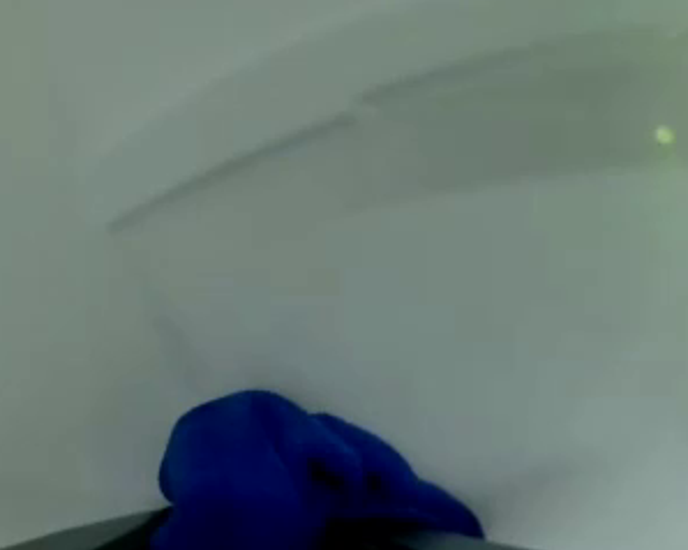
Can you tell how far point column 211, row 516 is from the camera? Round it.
approximately 7 centimeters
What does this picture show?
A crumpled, deep blue, soft-looking item sits at the bottom edge in front of a smooth, pale surface.
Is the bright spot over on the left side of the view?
No, it's on the right.
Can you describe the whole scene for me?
Most of the view is a smooth, pale grey-white surface with a curved ledge or seam running across the upper part. A bunched-up, dark blue, fabric-like item is at the bottom, near dark and grey parts at the edge. A small greenish-yellow bright spot shows at the upper right, and the image is rather blurry.
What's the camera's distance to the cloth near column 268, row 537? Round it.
approximately 7 centimeters
